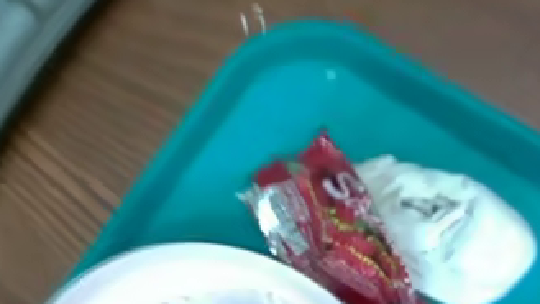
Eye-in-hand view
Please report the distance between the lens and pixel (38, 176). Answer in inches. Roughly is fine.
11 inches.

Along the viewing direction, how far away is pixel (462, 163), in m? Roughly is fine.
0.25 metres.

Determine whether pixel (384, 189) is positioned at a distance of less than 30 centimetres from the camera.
Yes.

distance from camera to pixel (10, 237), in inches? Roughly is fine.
10 inches.

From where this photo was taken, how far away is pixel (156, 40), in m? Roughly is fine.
0.28 metres.

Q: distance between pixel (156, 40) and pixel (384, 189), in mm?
141 millimetres.

